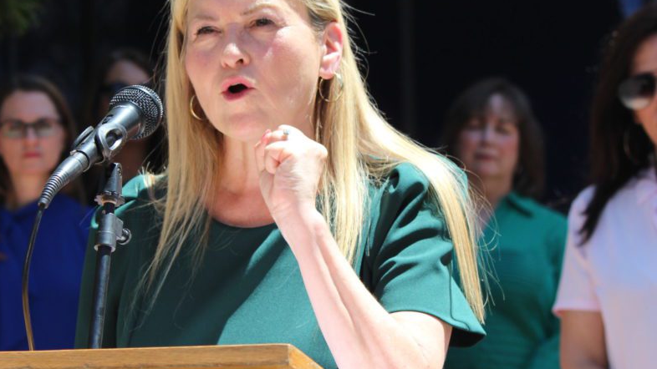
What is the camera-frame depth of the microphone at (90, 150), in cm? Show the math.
Edge pixels: (37, 203), (163, 113)
Actual size across the view ≈ 28.3 cm
Size in pixels = √((163 − 37)² + (203 − 113)²) = 155 px
Focal length ≈ 2460 px
Depth = focal length × actual size / size in pixels = 2460 × 28.3 / 155 = 449.1 cm
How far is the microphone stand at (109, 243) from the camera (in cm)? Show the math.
Edge pixels: (113, 162), (100, 347)
Actual size across the view ≈ 33.8 cm
Size in pixels = √((113 − 100)² + (347 − 162)²) = 185 px
Depth = focal length × actual size / size in pixels = 2460 × 33.8 / 185 = 449.4 cm
